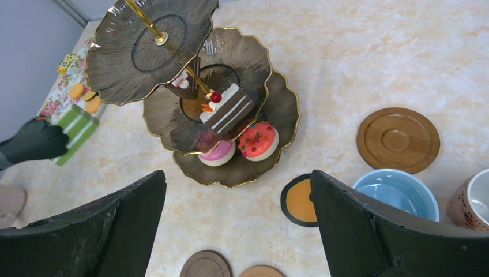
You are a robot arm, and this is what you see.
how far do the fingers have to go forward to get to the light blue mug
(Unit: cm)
8.2 cm from the fingertips.

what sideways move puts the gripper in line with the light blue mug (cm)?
Should be 21.0 cm right.

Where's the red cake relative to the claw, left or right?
Going by the photo, right.

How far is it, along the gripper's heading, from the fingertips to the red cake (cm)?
Around 17.9 cm to go.

